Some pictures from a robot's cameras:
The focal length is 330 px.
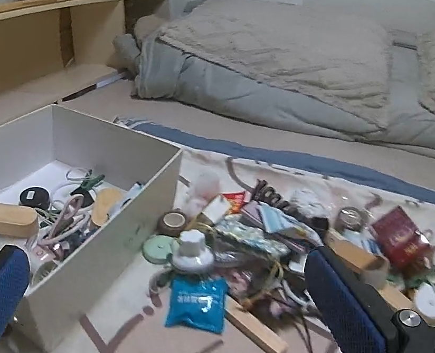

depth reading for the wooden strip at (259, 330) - 32.3 cm
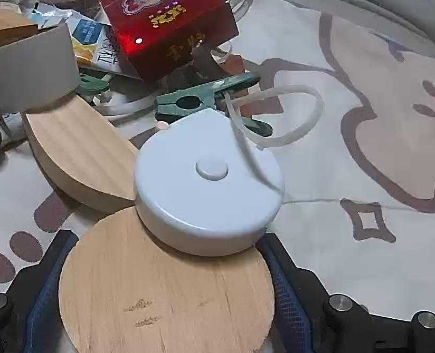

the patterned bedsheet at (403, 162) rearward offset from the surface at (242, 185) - 8.2 cm
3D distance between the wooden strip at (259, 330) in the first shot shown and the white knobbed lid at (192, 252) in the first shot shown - 11.7 cm
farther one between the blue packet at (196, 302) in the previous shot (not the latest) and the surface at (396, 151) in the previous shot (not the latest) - the surface at (396, 151) in the previous shot (not the latest)
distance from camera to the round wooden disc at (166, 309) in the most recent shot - 8.4 cm
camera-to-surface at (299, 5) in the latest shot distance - 27.6 cm
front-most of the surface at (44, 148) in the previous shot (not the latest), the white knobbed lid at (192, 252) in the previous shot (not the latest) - the white knobbed lid at (192, 252) in the previous shot (not the latest)
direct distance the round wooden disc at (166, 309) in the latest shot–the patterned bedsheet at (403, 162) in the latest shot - 17.4 cm
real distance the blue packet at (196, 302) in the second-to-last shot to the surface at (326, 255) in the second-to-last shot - 27.0 cm
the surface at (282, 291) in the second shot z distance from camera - 9.3 cm
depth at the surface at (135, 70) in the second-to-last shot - 100.4 cm
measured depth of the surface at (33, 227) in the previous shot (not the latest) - 38.0 cm
